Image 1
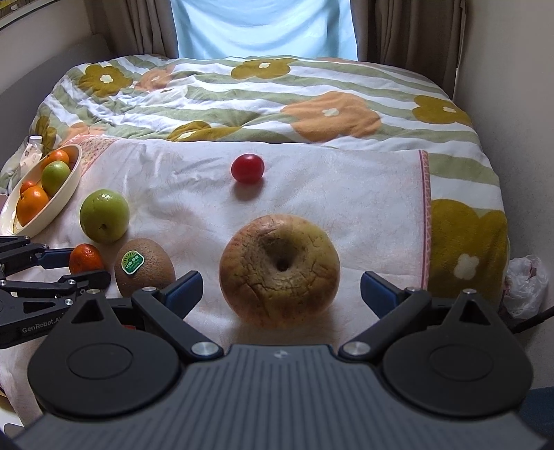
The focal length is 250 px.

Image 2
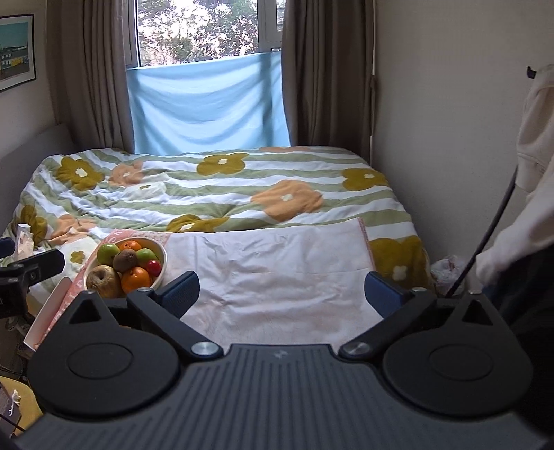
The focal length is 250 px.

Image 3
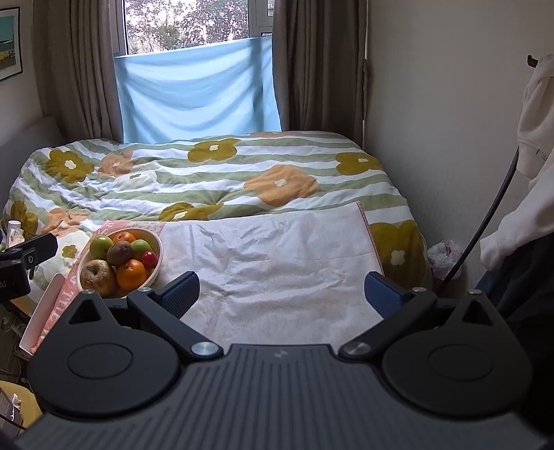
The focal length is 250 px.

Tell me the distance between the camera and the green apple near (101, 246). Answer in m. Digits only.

0.398

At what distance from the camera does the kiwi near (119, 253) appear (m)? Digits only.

0.378

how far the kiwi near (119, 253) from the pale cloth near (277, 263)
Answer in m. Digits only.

0.283

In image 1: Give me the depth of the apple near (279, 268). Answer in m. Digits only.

0.137

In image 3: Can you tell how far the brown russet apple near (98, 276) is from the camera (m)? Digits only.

0.352

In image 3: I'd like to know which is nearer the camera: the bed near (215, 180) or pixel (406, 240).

pixel (406, 240)

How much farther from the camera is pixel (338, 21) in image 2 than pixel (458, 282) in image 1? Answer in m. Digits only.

0.803

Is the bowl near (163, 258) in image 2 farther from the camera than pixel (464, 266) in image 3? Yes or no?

No

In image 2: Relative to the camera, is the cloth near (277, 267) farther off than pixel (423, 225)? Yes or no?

No

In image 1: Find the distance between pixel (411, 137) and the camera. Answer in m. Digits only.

0.576

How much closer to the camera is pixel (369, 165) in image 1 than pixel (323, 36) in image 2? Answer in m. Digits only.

0.962

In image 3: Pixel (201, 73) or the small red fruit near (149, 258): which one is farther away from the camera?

pixel (201, 73)

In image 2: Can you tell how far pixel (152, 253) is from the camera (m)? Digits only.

0.463

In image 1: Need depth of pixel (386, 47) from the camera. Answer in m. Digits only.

1.017

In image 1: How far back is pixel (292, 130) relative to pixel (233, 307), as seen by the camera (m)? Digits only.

0.492

